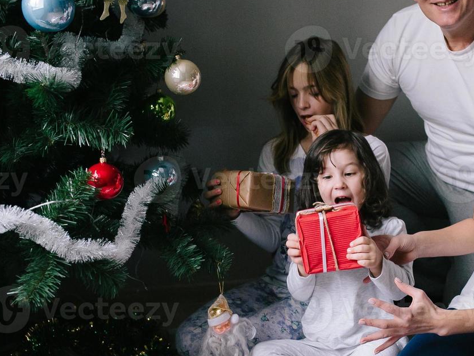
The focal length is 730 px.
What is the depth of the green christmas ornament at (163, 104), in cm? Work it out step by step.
Edges: (149, 98), (175, 114)
True span ~ 7.5 cm
Span in the image = sqrt((175 - 149)**2 + (114 - 98)**2) = 31 px
Distance = focal length * true span / span in the image = 730 * 7.5 / 31 = 176.6 cm
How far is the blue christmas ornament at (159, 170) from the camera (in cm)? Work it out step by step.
Edges: (142, 172), (180, 172)
True span ~ 9.2 cm
Span in the image = 180 - 142 = 38 px
Distance = focal length * true span / span in the image = 730 * 9.2 / 38 = 176.7 cm
